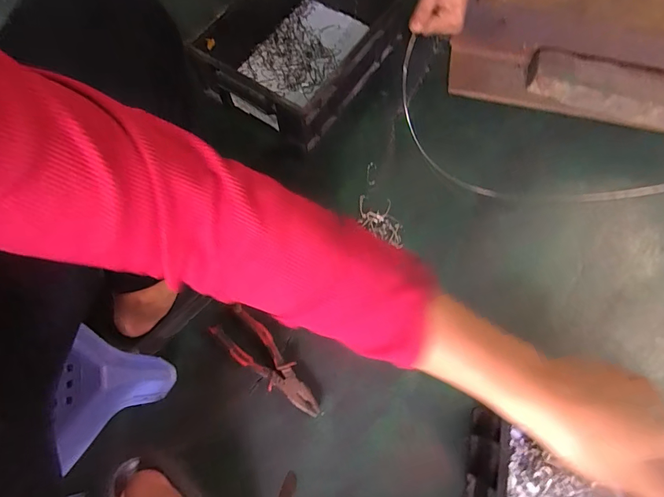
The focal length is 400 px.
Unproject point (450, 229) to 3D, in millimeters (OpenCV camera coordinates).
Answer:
(203, -32, 692)

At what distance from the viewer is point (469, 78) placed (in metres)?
0.820

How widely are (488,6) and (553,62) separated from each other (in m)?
0.231

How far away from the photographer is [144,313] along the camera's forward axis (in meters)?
0.537

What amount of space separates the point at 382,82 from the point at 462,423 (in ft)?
2.033

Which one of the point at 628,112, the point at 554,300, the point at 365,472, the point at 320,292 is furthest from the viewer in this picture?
the point at 628,112

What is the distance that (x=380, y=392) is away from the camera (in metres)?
0.598

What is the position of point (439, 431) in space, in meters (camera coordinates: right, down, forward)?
(0.154, 0.264, 0.578)

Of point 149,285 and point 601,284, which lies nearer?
point 149,285

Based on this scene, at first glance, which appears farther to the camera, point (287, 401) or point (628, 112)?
point (628, 112)

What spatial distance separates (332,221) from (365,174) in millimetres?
512

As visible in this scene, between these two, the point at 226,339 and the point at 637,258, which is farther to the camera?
the point at 637,258

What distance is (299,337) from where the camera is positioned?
61.7 centimetres

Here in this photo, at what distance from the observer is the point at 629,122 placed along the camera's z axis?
748 millimetres

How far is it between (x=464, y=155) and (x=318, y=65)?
33.4 centimetres

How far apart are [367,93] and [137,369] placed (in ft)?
2.037

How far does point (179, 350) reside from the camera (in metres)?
0.609

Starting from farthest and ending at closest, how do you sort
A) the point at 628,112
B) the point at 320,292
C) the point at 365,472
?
the point at 628,112, the point at 365,472, the point at 320,292

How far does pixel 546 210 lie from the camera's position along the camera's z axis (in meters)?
0.693

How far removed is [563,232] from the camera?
0.683 metres

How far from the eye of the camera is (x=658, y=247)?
70.3 cm

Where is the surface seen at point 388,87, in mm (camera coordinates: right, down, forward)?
(112, -316, 789)

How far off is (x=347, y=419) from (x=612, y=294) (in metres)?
0.482
